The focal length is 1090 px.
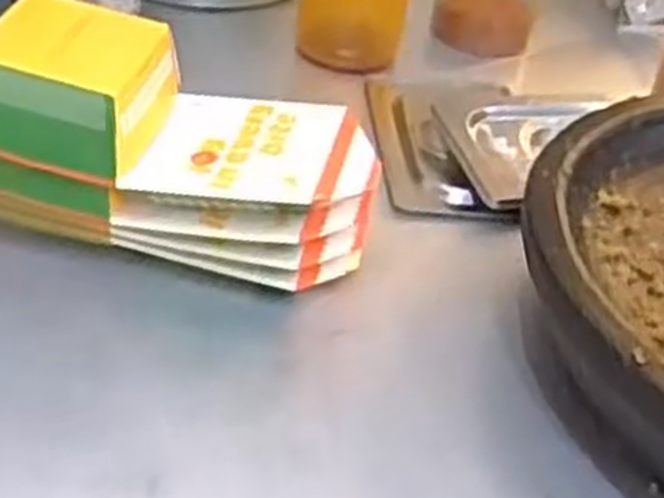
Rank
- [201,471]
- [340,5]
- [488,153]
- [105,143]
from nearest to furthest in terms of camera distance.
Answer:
1. [201,471]
2. [105,143]
3. [488,153]
4. [340,5]

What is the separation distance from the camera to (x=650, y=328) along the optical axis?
22.04 inches

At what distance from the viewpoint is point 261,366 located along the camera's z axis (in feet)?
1.857

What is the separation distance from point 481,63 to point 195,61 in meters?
0.237

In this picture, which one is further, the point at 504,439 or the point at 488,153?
the point at 488,153

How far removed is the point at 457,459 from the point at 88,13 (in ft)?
1.021

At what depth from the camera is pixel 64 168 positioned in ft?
1.896

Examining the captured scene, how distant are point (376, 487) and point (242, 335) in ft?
0.361

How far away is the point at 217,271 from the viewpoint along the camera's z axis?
1.973 ft

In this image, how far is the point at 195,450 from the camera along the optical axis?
1.711ft

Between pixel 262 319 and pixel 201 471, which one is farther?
pixel 262 319

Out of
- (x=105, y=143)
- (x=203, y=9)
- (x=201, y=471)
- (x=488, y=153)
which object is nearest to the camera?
(x=201, y=471)

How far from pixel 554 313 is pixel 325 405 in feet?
0.402

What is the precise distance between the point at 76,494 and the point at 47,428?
0.134ft

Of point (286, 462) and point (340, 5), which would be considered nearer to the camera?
point (286, 462)

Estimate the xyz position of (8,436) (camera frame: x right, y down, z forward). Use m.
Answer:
(-0.153, 0.087, 0.514)

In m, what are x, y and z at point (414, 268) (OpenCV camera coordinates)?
(0.047, 0.010, 0.646)

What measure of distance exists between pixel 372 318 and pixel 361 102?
0.798ft

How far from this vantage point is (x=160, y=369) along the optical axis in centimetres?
55.6

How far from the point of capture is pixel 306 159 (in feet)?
1.945

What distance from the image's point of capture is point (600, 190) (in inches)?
25.51

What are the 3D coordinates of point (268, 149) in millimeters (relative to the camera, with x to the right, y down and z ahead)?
(-36, -56, 604)

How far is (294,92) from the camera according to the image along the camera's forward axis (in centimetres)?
81.9
